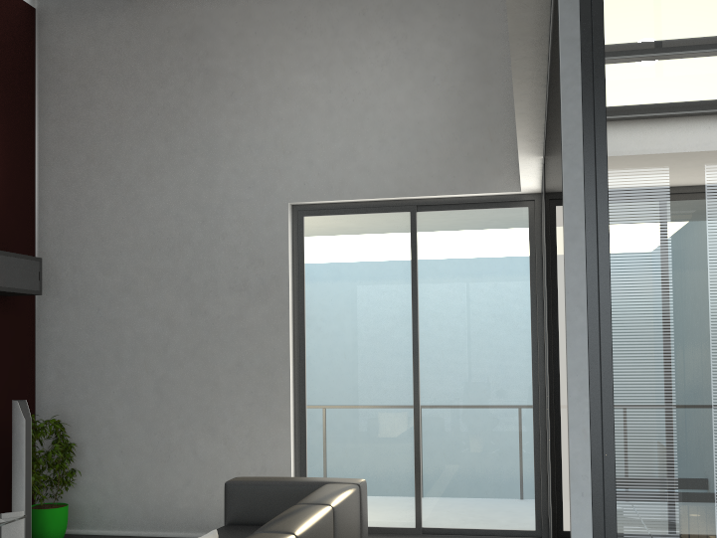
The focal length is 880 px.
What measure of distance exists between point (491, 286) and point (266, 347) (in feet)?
6.12

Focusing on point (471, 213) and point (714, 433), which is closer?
point (714, 433)

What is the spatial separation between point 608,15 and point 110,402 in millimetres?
5982

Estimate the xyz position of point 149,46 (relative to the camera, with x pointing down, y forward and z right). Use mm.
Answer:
(-1870, 7515, -1757)

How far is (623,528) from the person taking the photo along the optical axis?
217 cm

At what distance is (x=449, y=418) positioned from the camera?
6887 mm

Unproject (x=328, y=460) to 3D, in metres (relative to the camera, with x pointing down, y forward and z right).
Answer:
(1.54, 7.02, -0.24)

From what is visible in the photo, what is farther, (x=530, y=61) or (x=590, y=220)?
(x=530, y=61)

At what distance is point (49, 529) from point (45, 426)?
3.20 feet

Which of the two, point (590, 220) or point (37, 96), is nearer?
point (590, 220)

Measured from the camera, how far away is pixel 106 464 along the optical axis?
7279mm

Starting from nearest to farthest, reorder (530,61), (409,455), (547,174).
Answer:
(530,61), (547,174), (409,455)

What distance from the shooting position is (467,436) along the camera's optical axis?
270 inches

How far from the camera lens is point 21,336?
729cm

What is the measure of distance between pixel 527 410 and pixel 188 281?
292cm

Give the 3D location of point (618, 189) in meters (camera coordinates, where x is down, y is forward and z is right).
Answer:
(-0.20, 2.24, 0.65)

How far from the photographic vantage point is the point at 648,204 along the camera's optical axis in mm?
2223

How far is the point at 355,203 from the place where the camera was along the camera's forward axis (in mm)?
7157

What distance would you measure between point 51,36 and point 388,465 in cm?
465

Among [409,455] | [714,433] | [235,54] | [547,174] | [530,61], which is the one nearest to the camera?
[714,433]

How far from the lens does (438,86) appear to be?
7004 mm

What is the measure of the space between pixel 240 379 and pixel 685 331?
5299 mm

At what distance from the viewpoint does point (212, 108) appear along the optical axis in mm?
7360
